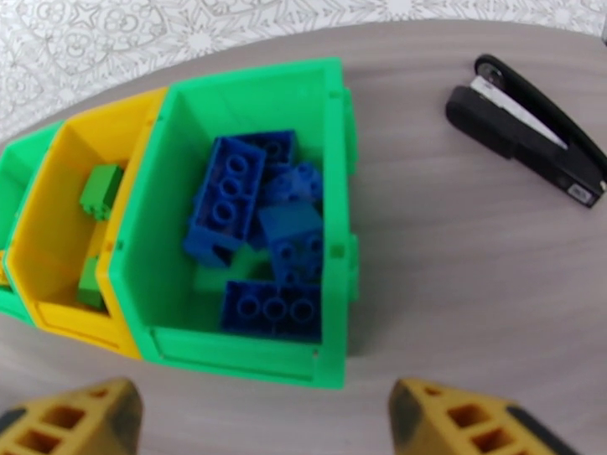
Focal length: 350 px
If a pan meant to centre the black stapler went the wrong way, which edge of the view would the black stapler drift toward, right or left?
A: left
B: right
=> B
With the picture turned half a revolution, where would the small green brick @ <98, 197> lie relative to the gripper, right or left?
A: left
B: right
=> B
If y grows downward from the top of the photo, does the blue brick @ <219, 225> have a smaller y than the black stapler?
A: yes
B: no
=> B
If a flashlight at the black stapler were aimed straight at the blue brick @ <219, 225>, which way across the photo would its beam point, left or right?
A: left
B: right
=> A
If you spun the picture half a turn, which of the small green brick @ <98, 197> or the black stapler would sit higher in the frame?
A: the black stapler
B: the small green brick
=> B
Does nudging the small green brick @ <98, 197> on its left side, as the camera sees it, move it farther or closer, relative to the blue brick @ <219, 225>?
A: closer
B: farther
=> A
